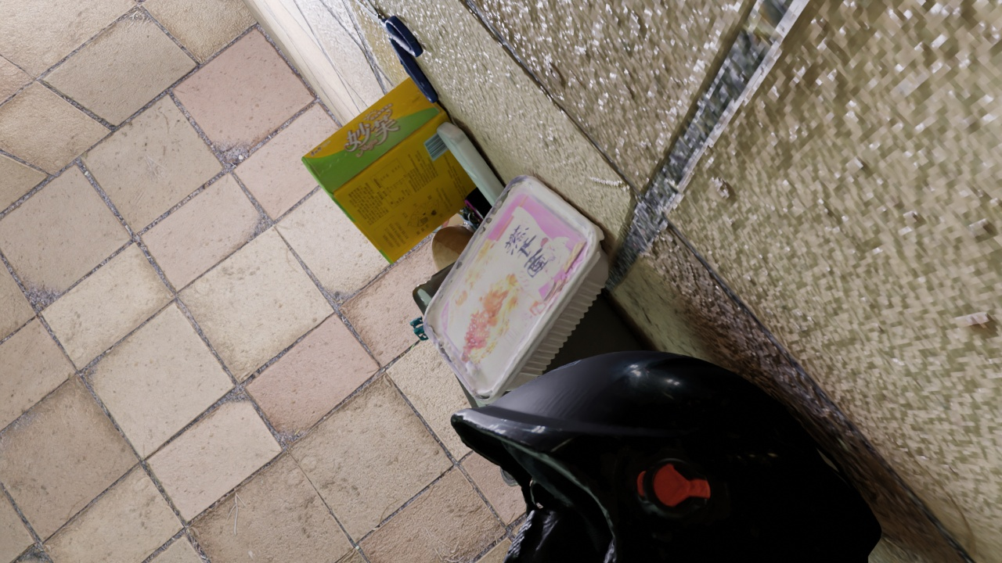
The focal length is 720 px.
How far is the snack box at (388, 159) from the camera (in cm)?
86.6
